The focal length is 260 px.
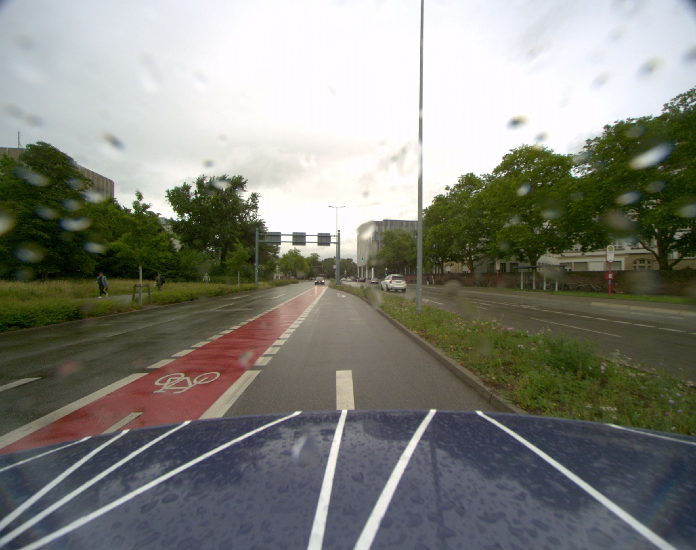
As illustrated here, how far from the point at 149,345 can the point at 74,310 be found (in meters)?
5.83

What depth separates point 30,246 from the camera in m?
17.9

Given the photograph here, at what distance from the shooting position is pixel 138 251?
43.5ft

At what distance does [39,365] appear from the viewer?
527cm

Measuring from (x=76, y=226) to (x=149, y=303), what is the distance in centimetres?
1178

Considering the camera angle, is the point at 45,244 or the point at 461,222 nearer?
the point at 45,244

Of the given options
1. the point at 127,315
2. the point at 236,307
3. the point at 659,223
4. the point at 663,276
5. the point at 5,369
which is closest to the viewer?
the point at 5,369

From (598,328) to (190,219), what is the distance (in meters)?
47.0

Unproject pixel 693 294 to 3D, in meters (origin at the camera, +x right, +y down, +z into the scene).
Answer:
(28.91, 1.60, 22.20)

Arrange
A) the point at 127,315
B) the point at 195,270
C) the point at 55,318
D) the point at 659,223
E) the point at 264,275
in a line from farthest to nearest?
the point at 264,275
the point at 195,270
the point at 659,223
the point at 127,315
the point at 55,318

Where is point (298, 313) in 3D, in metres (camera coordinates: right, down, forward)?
(-2.35, 1.80, 12.29)

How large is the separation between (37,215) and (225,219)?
22.7 metres

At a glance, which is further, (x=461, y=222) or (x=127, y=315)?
(x=461, y=222)

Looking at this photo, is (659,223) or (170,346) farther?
(659,223)

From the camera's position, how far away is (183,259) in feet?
107

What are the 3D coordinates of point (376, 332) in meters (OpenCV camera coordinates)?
(0.83, 1.72, 7.82)

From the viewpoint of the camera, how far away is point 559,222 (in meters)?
25.3

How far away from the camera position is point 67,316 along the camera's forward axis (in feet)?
30.2

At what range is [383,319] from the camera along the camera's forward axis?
10.00m

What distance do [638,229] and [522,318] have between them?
2354 centimetres

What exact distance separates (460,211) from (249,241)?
35019mm

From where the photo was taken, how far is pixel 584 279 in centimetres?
2879

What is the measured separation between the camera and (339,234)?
3515 cm
